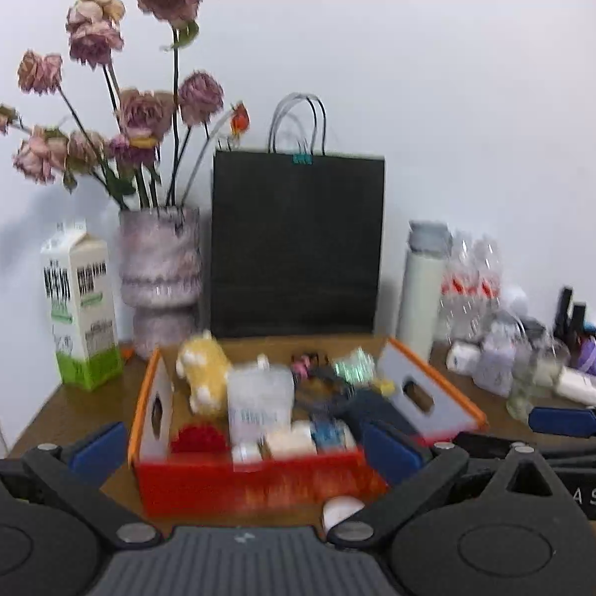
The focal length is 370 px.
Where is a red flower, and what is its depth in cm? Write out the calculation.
Position in the image: (199, 439)
Edges: (175, 437), (226, 439)
Span in the image = √((226 − 175)² + (439 − 437)²) = 51 px
True span ≈ 5.1 cm
Distance from the camera = focal length × true span ÷ span in the image = 370 × 5.1 ÷ 51 = 37.0 cm
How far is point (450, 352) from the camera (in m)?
0.565
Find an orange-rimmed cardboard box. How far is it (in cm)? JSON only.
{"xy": [250, 484], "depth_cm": 27.7}
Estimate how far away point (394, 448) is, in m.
0.108
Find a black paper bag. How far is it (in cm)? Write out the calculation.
Position in the image: (296, 248)
Edges: (206, 242), (380, 251)
Span in the image = √((380 − 206)² + (251 − 242)²) = 174 px
True span ≈ 25.4 cm
Distance from the camera = focal length × true span ÷ span in the image = 370 × 25.4 ÷ 174 = 54.0 cm
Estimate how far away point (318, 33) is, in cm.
47.8
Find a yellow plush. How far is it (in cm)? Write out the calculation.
Position in the image: (203, 369)
Edges: (187, 384), (231, 365)
Span in the image = √((231 − 187)² + (384 − 365)²) = 48 px
True span ≈ 5.6 cm
Distance from the camera = focal length × true span ÷ span in the image = 370 × 5.6 ÷ 48 = 43.2 cm
